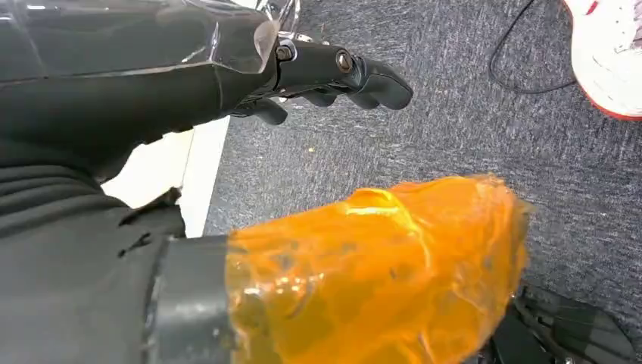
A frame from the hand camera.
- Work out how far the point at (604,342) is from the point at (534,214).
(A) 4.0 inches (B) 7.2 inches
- B
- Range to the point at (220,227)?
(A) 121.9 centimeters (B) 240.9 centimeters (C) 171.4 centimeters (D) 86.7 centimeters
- A
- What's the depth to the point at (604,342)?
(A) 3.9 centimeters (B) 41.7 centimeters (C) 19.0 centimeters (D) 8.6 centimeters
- B
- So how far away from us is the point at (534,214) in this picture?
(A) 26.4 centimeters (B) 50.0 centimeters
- B
